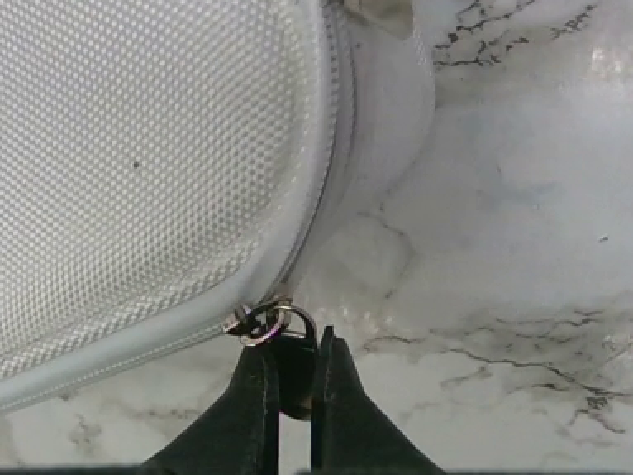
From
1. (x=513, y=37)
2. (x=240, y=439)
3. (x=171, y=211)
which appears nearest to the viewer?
(x=240, y=439)

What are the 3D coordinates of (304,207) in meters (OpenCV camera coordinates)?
(-0.002, -0.005, 0.107)

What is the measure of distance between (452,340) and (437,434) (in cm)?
3.3

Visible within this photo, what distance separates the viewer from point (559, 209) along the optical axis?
182mm

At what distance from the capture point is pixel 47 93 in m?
0.111

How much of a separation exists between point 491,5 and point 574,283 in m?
0.081

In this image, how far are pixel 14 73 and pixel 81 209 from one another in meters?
0.025

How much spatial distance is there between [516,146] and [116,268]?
0.389 ft

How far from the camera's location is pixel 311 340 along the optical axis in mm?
134

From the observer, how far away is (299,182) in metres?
0.106

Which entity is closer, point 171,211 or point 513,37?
point 171,211

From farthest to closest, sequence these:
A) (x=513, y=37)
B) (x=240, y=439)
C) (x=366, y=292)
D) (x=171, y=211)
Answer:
(x=366, y=292), (x=513, y=37), (x=171, y=211), (x=240, y=439)

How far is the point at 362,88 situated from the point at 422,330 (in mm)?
108

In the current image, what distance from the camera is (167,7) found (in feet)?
0.339

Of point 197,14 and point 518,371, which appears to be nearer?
point 197,14

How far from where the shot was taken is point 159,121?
107 mm

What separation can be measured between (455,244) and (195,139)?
0.352 feet

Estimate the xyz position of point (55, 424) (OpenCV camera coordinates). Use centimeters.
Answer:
(-10.3, 7.4, 25.4)

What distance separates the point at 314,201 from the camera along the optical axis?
0.107 meters

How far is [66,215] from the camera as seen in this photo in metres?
0.115

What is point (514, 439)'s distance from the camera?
19.8 cm

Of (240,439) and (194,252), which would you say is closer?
(240,439)

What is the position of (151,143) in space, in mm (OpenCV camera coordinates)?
(-27, -15, 108)
